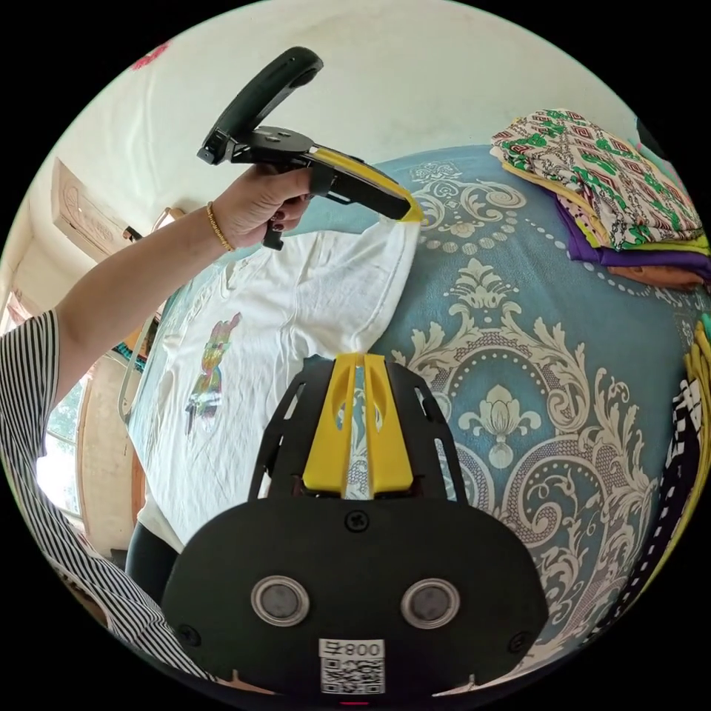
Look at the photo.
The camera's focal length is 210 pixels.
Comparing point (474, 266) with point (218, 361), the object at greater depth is point (218, 361).
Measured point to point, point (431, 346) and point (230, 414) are 31.2 cm apart.
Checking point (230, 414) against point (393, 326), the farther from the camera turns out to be point (230, 414).
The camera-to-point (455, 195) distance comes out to 27.9 cm.
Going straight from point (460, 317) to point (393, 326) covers 7.2 cm.
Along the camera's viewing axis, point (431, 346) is 19.6 cm out.
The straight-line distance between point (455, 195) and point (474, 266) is 20.0 cm.
